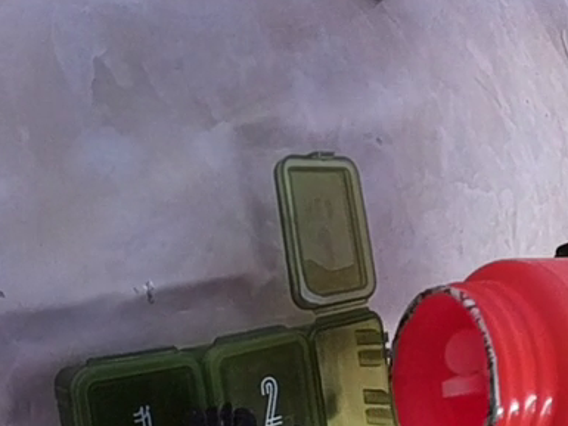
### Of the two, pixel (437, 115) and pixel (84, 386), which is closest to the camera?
pixel (84, 386)

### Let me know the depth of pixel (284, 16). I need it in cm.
18.0

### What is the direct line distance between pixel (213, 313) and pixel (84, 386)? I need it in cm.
5.0

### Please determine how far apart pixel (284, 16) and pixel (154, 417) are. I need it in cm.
14.2

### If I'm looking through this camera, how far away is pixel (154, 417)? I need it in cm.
9.5

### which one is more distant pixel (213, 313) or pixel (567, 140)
pixel (567, 140)

